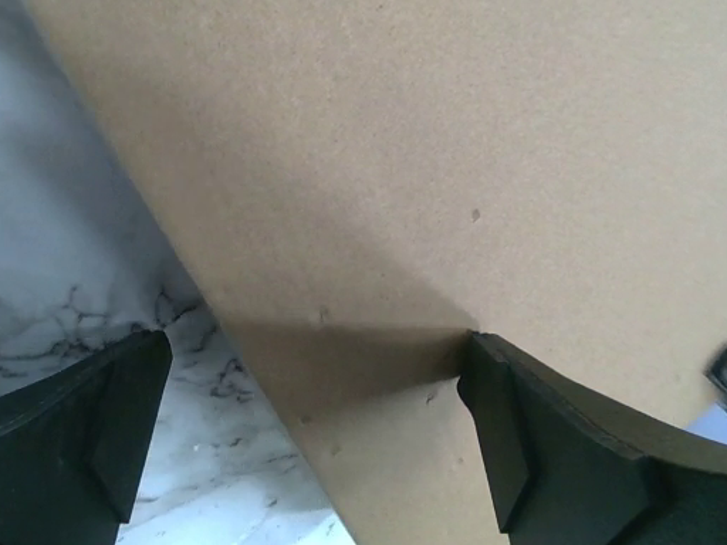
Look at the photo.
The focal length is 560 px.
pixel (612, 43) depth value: 0.152 meters
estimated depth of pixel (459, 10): 0.125 meters
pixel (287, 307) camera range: 0.121 meters
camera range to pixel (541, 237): 0.157 meters
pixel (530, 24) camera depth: 0.137 meters
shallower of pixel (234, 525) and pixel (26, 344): pixel (26, 344)
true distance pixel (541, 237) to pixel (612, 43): 0.055 meters
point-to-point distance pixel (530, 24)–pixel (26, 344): 0.146 meters
